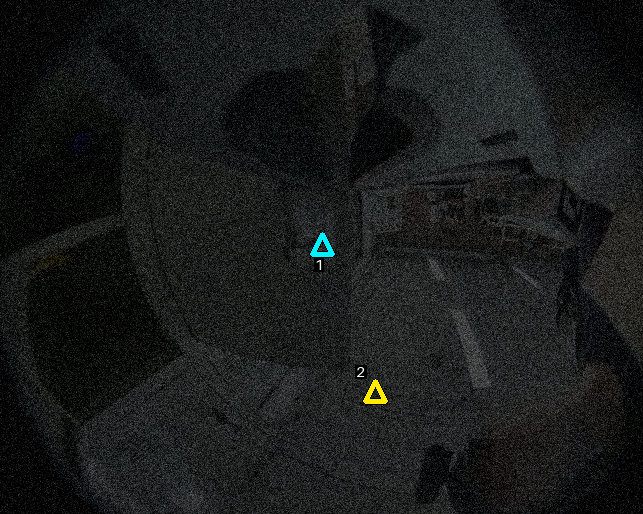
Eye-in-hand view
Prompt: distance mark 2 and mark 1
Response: 185.1 centimeters

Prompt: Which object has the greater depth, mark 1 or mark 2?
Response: mark 2

